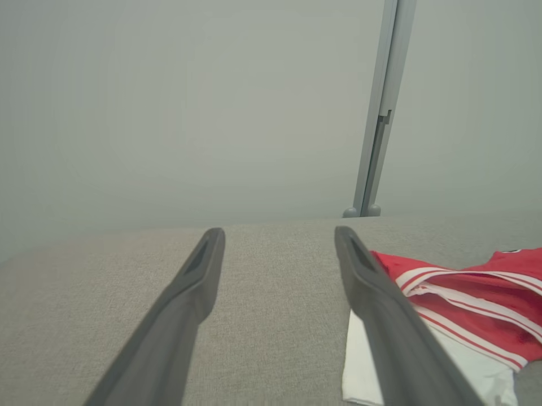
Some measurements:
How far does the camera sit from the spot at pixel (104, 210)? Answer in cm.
69.6
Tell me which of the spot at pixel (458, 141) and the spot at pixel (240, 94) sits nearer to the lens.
spot at pixel (240, 94)
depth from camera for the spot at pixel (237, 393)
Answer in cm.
20.5
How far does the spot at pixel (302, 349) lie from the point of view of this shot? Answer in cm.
23.5
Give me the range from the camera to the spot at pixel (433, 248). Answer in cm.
37.5
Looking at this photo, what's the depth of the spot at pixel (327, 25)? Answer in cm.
58.6
